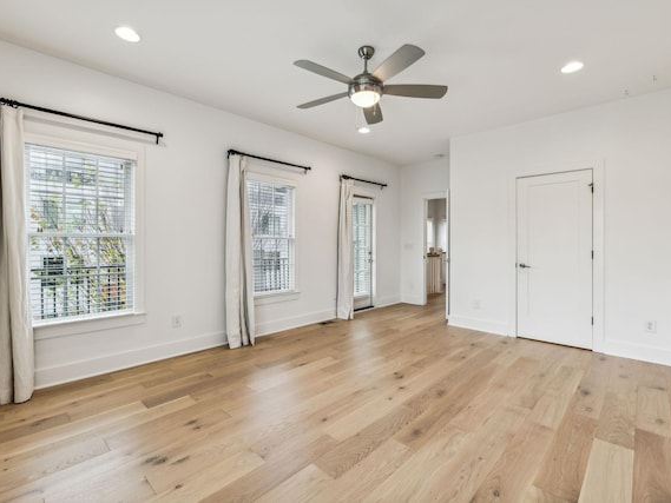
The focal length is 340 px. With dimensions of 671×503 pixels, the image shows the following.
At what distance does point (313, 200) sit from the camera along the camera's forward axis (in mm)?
5075

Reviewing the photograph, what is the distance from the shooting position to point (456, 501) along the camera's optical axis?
160cm

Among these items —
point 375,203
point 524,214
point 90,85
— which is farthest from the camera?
point 375,203

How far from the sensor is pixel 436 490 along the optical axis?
167 centimetres

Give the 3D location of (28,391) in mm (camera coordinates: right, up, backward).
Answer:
(-2387, -1093, -2623)

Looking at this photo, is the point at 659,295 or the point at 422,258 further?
the point at 422,258

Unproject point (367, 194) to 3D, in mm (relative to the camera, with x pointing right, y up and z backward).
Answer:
(568, 1011, -6015)

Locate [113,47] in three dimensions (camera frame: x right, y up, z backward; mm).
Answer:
(-1796, 1651, -2728)

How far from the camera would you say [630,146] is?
358 centimetres

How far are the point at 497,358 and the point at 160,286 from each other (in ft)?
11.9

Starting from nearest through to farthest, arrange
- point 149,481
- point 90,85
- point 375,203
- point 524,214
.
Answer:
point 149,481 < point 90,85 < point 524,214 < point 375,203

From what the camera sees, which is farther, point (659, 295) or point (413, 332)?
point (413, 332)

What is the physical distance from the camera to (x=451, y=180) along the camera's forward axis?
4974 millimetres

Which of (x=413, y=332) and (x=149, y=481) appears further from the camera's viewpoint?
(x=413, y=332)

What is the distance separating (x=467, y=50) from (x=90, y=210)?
3.56 metres

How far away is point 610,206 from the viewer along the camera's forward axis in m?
3.69

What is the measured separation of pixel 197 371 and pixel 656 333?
182 inches

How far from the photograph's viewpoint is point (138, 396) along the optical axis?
2.70 m

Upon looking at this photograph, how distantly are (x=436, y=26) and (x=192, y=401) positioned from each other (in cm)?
334

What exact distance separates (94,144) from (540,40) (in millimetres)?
3849

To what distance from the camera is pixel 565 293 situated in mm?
4015

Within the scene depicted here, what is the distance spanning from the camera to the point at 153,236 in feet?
11.4

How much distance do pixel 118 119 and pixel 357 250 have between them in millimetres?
4007
